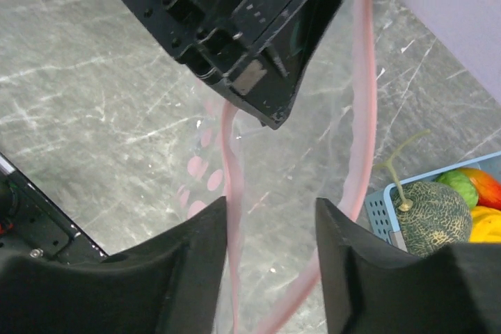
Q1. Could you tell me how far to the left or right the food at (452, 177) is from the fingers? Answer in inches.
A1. Right 10.9 in.

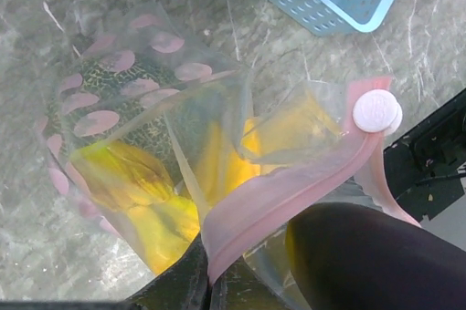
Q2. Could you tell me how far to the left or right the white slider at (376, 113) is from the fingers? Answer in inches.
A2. Right 2.3 in.

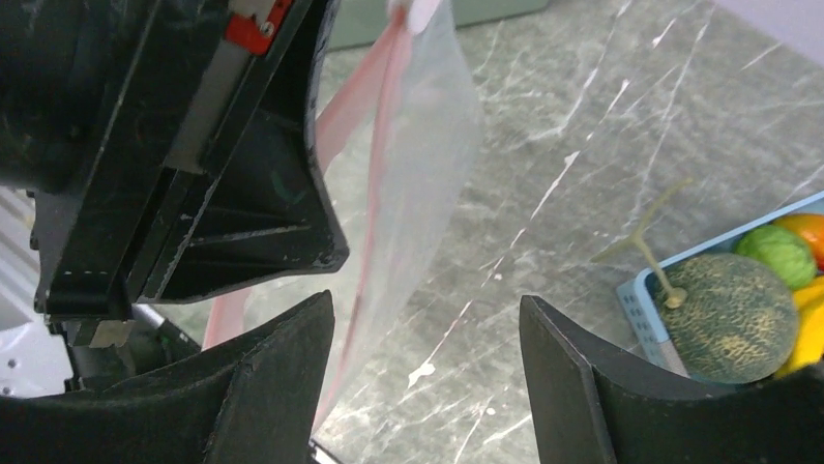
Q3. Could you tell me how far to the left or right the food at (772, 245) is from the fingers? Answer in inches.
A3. Right 12.8 in.

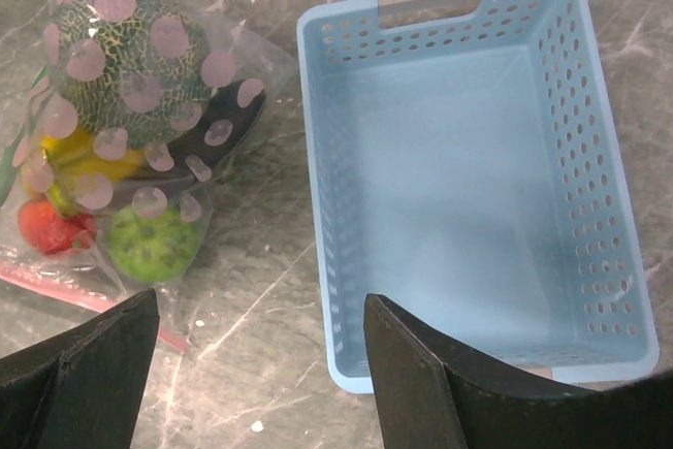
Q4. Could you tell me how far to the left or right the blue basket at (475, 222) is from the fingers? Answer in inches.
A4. Right 7.0 in.

